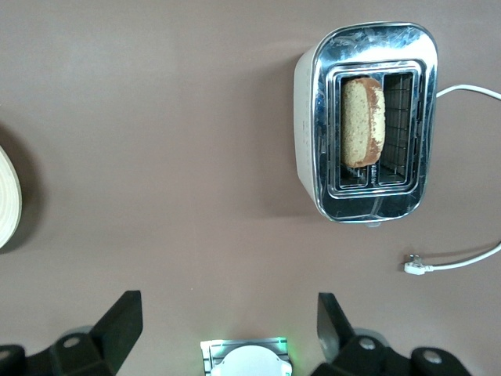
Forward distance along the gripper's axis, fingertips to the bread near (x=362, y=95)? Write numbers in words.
Twenty centimetres.

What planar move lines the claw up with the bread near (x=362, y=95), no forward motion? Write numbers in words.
Fourteen centimetres right and fourteen centimetres up.

